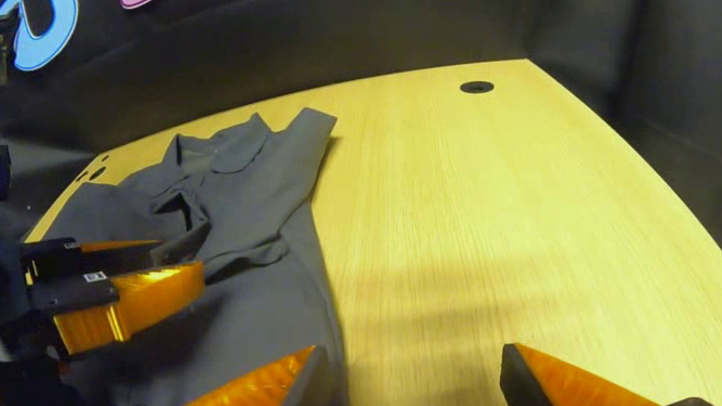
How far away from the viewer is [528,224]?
264 mm

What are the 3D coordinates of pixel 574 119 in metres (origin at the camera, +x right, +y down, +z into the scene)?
(0.270, -0.124, 0.372)

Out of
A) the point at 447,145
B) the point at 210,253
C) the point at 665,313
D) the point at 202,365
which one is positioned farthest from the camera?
the point at 447,145

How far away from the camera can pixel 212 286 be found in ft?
0.943

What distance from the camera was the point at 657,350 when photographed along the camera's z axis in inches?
5.62

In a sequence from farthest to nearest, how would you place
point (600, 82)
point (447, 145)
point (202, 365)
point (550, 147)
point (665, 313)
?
point (600, 82) → point (447, 145) → point (550, 147) → point (202, 365) → point (665, 313)

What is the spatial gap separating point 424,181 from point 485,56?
408 mm

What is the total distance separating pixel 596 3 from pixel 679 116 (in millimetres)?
272

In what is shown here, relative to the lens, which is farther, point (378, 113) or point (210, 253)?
point (378, 113)

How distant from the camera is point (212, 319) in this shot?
0.843 ft

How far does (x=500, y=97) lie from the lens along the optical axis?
458 millimetres

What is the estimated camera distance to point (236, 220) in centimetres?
29.9

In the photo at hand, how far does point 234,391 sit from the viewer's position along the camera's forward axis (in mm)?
101

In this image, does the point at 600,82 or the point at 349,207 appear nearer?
the point at 349,207

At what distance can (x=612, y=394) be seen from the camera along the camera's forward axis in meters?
0.074

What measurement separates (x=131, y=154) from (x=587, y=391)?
0.871m

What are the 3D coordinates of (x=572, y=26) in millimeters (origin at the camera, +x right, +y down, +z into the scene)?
(373, -374, 469)

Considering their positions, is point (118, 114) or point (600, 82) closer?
point (600, 82)

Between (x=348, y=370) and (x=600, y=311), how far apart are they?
0.178 m

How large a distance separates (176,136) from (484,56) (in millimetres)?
589

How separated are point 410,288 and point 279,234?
126 millimetres

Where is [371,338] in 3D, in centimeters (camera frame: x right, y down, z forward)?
(0.5, 10.6, 22.3)

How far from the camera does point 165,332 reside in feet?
0.825
